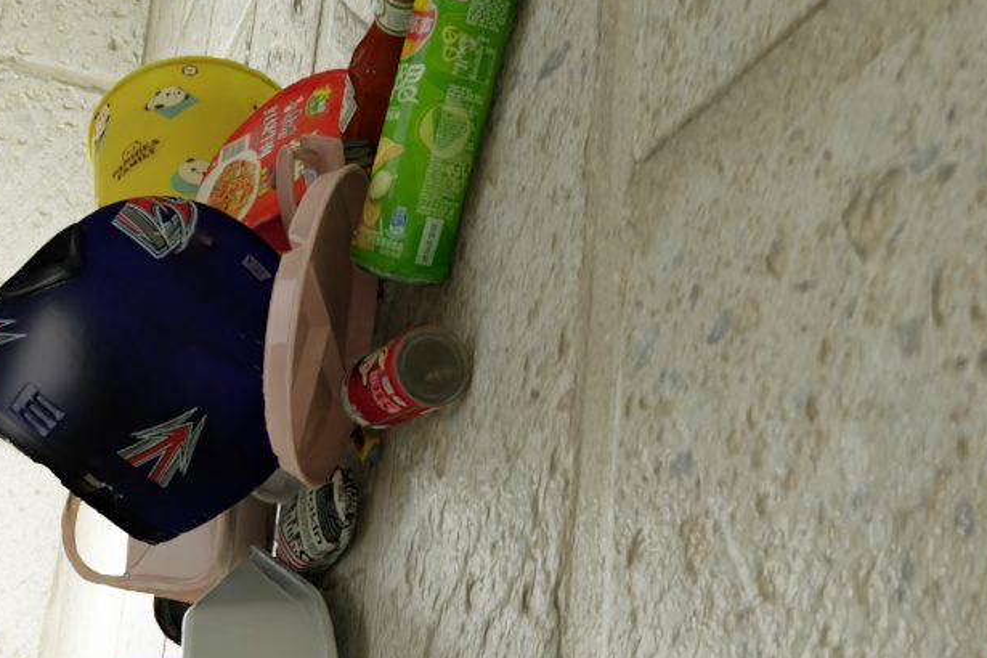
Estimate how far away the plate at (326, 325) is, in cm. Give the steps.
Edge pixels: (342, 165), (304, 483)
Physical span ≈ 22.8 cm
Span in pixels = √((342 - 304)² + (483 - 165)²) = 320 px
Focal length ≈ 1470 px
Depth = focal length · physical span / span in pixels = 1470 · 22.8 / 320 = 104.7 cm
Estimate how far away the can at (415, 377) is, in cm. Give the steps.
Edge pixels: (344, 409), (467, 348)
Physical span ≈ 9.4 cm
Span in pixels = √((467 - 344)² + (409 - 348)²) = 137 px
Depth = focal length · physical span / span in pixels = 1470 · 9.4 / 137 = 100.9 cm
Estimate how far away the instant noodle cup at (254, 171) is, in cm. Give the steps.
Edge pixels: (343, 69), (254, 231)
Physical span ≈ 16.1 cm
Span in pixels = √((343 - 254)² + (231 - 69)²) = 185 px
Depth = focal length · physical span / span in pixels = 1470 · 16.1 / 185 = 127.9 cm
